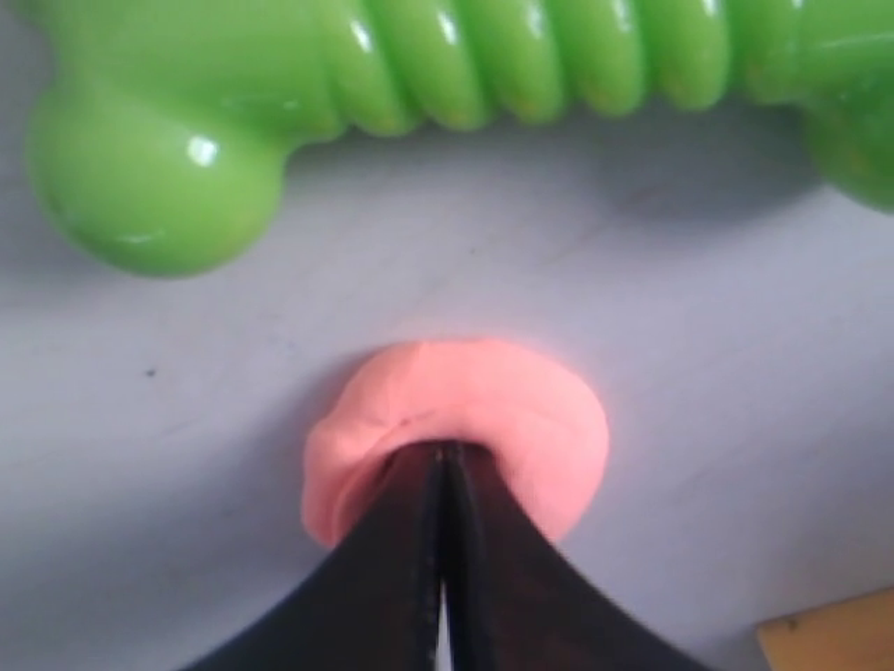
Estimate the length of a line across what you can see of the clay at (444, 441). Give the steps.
Real span ≈ 4.7 cm
Edges: (304, 445), (609, 437)
Span in the image = √((609 − 304)² + (445 − 437)²) = 305 px
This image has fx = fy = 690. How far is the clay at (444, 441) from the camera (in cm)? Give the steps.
Depth = focal length × real span ÷ span in the image = 690 × 4.7 ÷ 305 = 10.6 cm
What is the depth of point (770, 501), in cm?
11.8
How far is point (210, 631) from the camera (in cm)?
12.7
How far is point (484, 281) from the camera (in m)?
0.099
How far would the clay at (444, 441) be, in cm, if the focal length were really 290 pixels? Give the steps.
Depth = focal length × real span ÷ span in the image = 290 × 4.7 ÷ 305 = 4.5 cm
